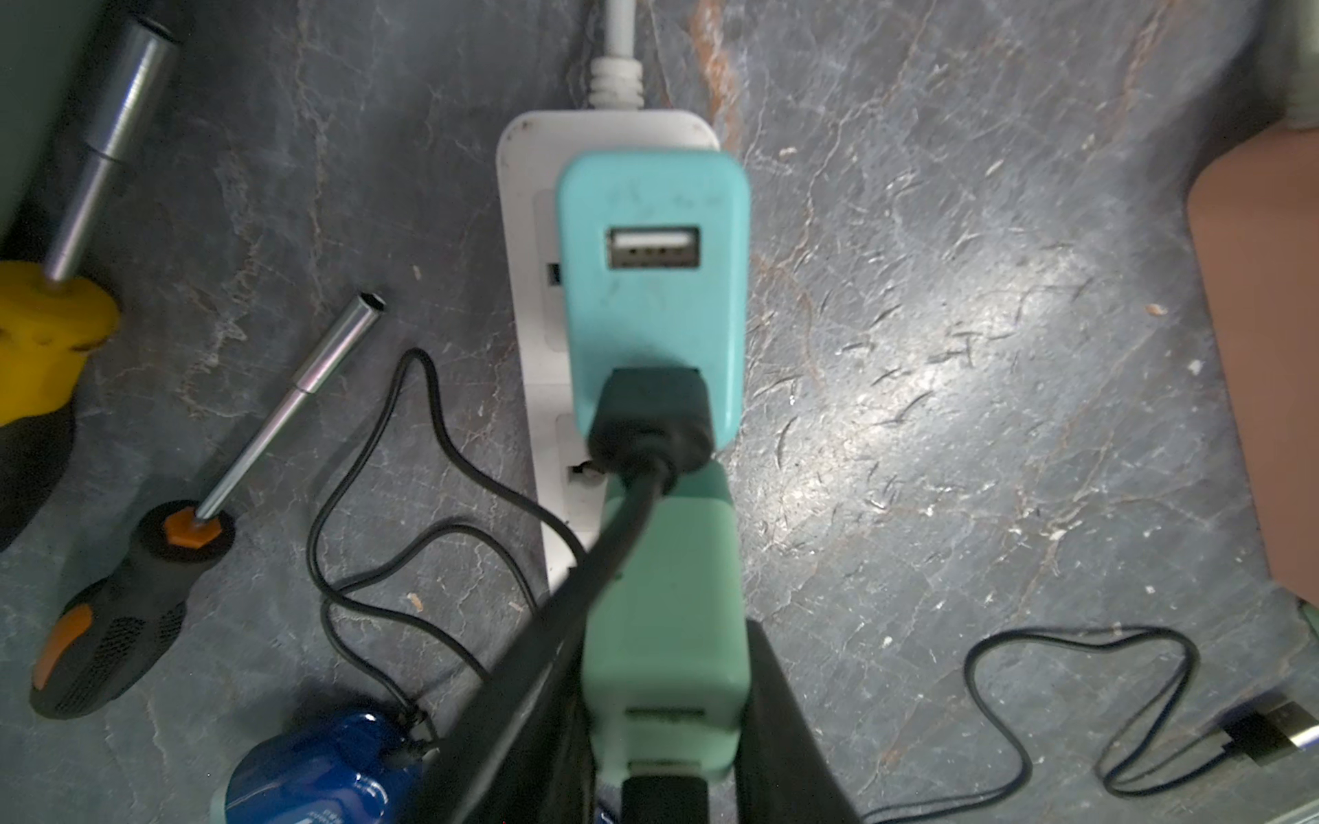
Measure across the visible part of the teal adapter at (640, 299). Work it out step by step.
Actual size ≈ 2.9 cm
Opposite edges: (565, 299), (746, 299)
Size in the image = 746 - 565 = 181 px
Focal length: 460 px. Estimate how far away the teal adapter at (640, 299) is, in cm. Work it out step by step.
Distance = focal length * actual size / size in the image = 460 * 2.9 / 181 = 7.4 cm
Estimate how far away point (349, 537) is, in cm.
16.8
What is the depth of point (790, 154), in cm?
12.3
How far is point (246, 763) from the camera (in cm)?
18.5
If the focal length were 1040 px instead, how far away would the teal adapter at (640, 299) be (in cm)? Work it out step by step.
Distance = focal length * actual size / size in the image = 1040 * 2.9 / 181 = 16.7 cm
